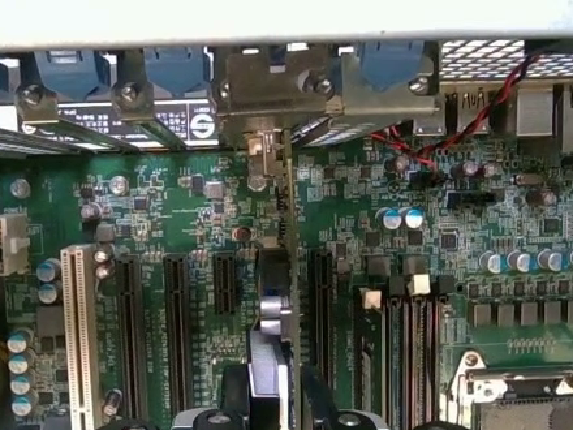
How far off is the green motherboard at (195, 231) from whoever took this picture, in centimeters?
21.7
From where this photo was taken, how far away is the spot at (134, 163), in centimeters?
21.2
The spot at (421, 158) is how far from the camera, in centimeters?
21.7
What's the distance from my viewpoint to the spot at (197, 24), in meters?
0.065
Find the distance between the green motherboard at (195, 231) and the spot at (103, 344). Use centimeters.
6.4
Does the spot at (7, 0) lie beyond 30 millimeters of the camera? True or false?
True
